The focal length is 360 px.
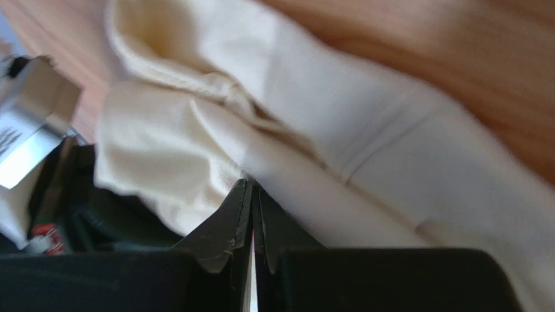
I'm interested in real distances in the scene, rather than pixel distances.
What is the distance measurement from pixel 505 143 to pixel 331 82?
43 mm

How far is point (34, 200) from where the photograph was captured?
168 mm

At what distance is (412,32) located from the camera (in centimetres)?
8.0

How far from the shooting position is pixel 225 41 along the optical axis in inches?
4.55

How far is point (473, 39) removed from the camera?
0.073m

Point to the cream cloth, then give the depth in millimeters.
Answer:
(372,134), 97 millimeters

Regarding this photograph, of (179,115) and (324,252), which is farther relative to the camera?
(179,115)

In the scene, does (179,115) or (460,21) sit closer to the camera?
(460,21)

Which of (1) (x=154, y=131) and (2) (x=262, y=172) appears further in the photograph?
(1) (x=154, y=131)

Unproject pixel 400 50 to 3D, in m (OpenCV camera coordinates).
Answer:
(0.029, -0.025, 0.085)

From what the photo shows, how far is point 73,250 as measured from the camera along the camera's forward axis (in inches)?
6.82

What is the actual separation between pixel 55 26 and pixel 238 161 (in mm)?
250

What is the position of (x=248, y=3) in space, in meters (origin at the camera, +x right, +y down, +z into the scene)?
(-0.009, -0.045, 0.104)

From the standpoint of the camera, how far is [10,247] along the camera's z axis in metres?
0.180

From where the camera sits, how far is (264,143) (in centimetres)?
11.7

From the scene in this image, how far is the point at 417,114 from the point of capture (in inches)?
3.43
